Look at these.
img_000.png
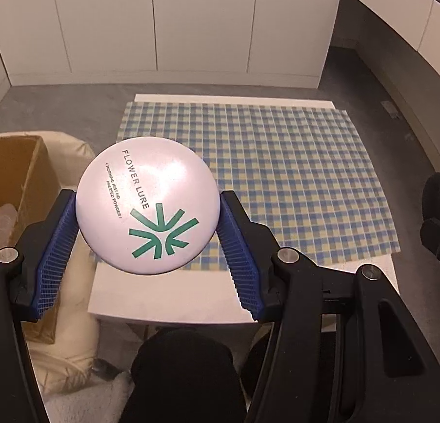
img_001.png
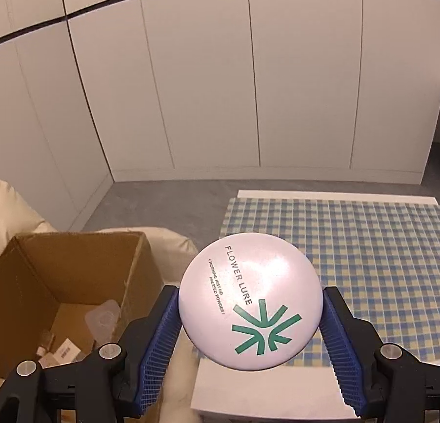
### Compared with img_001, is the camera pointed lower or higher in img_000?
lower

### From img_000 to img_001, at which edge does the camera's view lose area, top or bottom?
bottom

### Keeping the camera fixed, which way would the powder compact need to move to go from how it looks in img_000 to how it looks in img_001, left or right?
right

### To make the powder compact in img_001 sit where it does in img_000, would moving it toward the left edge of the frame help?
yes

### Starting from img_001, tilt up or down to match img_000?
down

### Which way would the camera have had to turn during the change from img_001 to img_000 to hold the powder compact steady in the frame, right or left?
left

